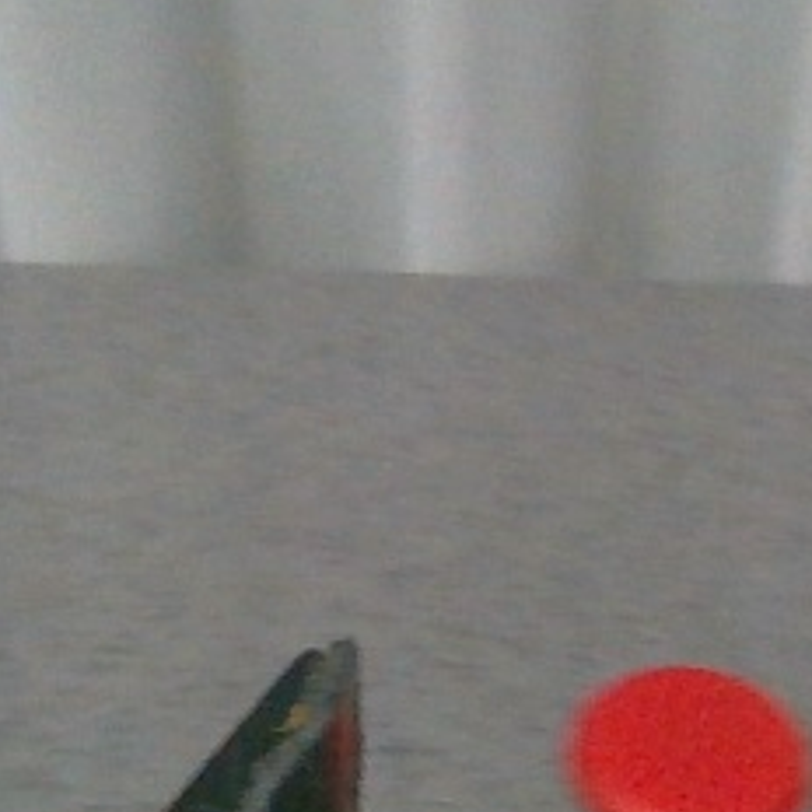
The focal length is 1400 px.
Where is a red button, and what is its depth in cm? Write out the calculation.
Location: (687, 761)
Edges: (568, 763), (810, 763)
Size in pixels = 810 − 568 = 242 px
Physical size ≈ 3.7 cm
Depth = focal length × physical size / size in pixels = 1400 × 3.7 / 242 = 21.4 cm
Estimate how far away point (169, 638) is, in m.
0.36
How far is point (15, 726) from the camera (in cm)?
33.0
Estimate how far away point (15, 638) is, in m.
0.36
